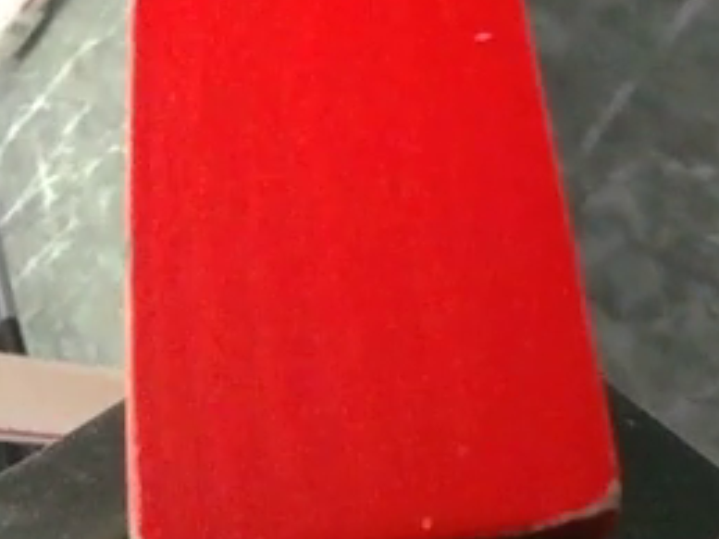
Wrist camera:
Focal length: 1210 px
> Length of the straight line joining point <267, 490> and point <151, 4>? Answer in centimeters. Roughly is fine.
3 cm
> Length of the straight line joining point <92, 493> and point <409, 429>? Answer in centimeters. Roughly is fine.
3 cm
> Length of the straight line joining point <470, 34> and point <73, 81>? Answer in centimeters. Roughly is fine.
63 cm
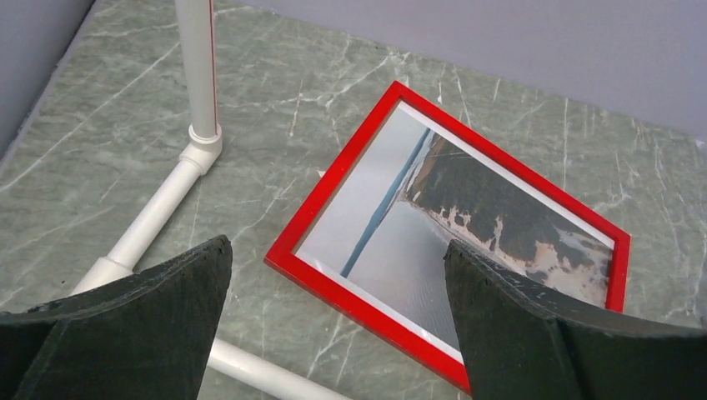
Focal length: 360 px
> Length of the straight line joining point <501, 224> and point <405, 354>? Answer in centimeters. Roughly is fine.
23 cm
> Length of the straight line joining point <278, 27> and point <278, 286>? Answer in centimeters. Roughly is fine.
40 cm
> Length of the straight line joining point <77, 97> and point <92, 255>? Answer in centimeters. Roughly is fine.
20 cm
